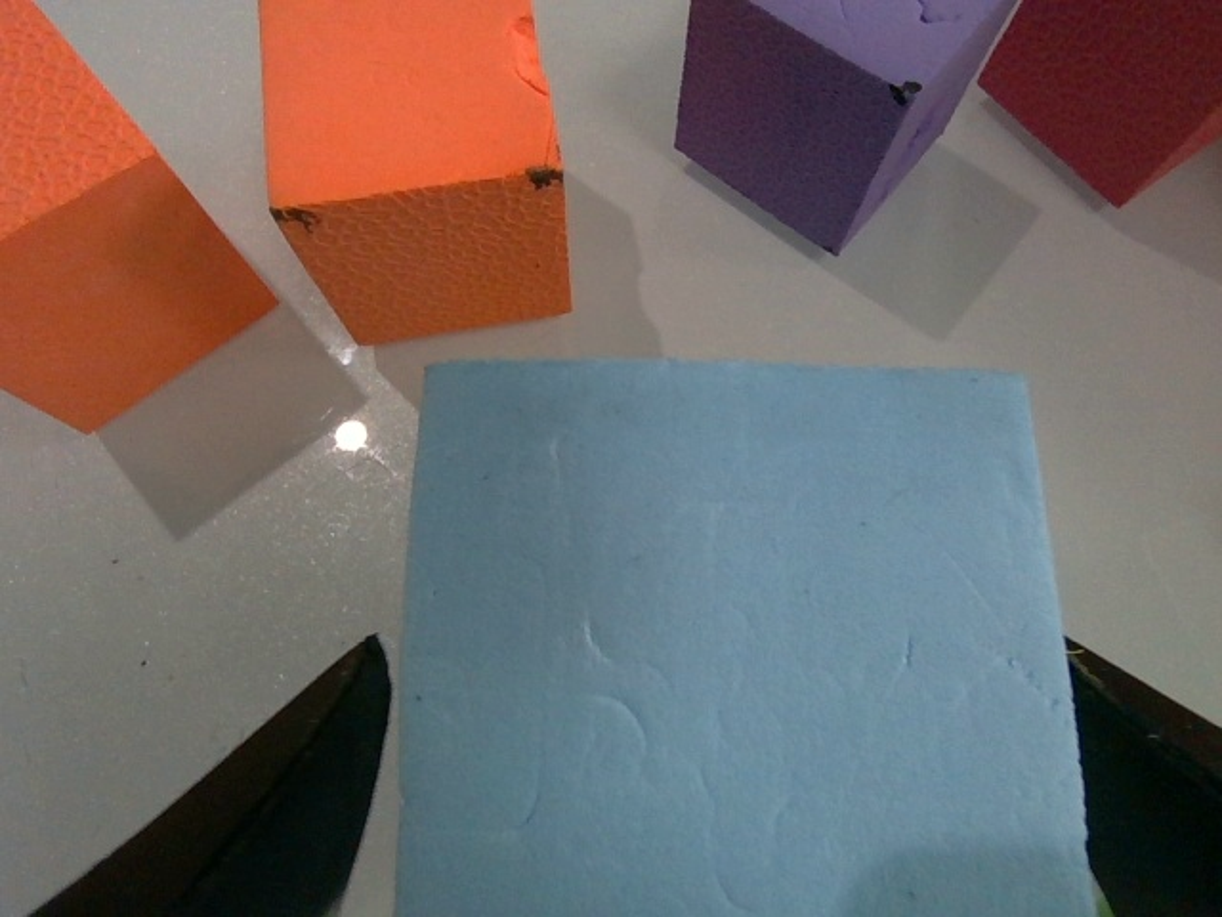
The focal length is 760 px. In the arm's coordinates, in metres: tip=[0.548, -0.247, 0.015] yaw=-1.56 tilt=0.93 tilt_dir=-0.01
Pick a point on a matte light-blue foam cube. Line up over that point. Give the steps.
Matte light-blue foam cube: at (726, 648)
Where the gripper would land: (677, 630)
Offset right in the image ≈ 0.001 m
Offset up in the image ≈ -0.009 m
Image right, in the arm's axes = (cos(yaw), sin(yaw)) = (cos(-1.56), sin(-1.56)) = (0.011, -1.000)
Image up, in the arm's axes = (-sin(yaw), cos(yaw)) = (1.000, 0.011)
Move = offset right × image right + offset up × image up = 0.001 × (0.011, -1.000) + (-0.009) × (1.000, 0.011) = (-0.009, -0.001) m
New position = tip + move = (0.548, -0.247) + (-0.009, -0.001) = (0.539, -0.248) m
Distance to move = √((-0.009)² + (-0.001)²) = 0.009 m
Lined up to begin with (within 0.02 m)? 0.009 < 0.02, so yes
